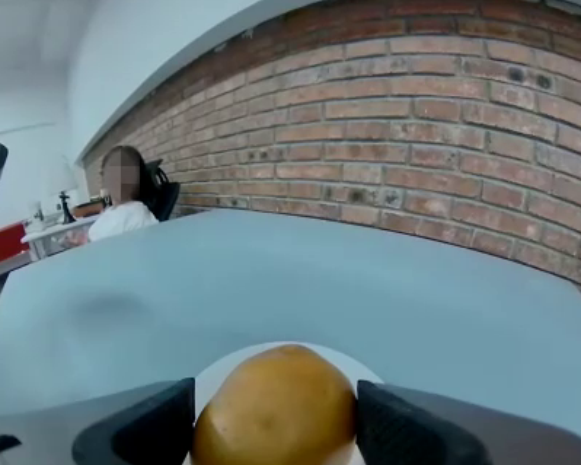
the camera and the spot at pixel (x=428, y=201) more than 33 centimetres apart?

yes

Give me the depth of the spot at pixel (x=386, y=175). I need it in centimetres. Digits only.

58.0

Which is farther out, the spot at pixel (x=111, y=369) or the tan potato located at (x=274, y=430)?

spot at pixel (x=111, y=369)

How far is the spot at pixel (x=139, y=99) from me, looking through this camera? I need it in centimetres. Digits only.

113.2

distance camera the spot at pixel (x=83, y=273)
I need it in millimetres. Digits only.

333

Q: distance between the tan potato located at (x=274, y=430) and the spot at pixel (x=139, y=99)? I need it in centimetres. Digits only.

168.8

